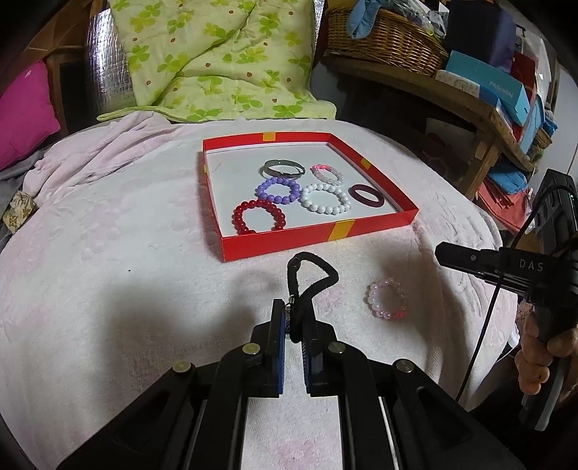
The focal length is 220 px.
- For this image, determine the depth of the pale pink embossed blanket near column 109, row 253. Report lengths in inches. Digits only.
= 7.8
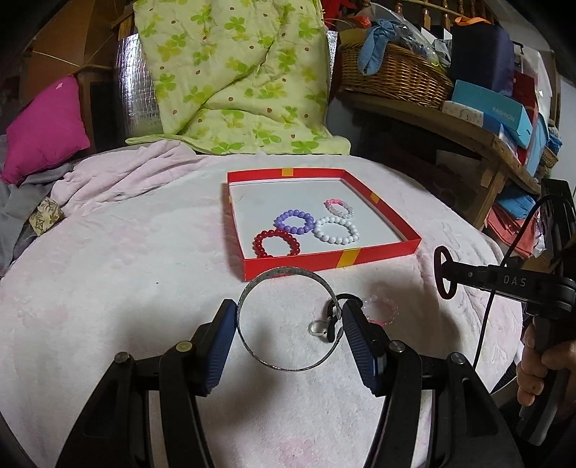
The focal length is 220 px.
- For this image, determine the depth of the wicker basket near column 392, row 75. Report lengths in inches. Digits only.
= 20.5
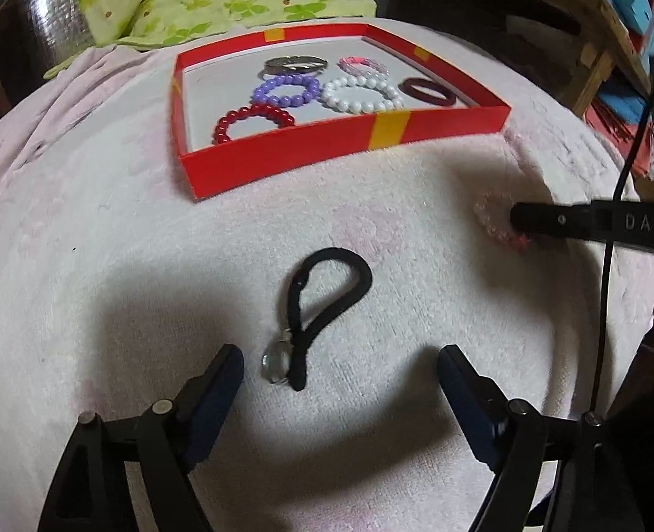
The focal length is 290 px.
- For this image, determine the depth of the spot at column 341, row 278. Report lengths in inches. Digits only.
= 5.2
